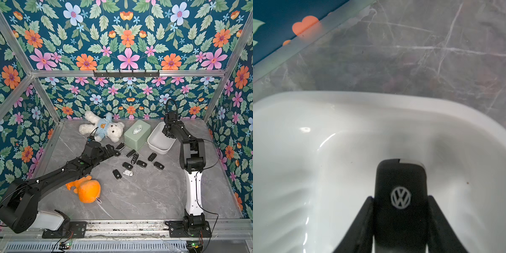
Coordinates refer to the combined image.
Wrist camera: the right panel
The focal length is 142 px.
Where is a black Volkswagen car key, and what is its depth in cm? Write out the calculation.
Pixel: (400, 192)
Edge pixels: (373, 206), (426, 206)
Span in the image = 426 - 373 = 53 px
Actual span: about 2.9 cm
Depth = focal length * actual span / span in the image = 142 * 2.9 / 53 = 7.8 cm
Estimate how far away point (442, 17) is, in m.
0.136
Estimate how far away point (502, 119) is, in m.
0.121
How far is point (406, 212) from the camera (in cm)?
7.7
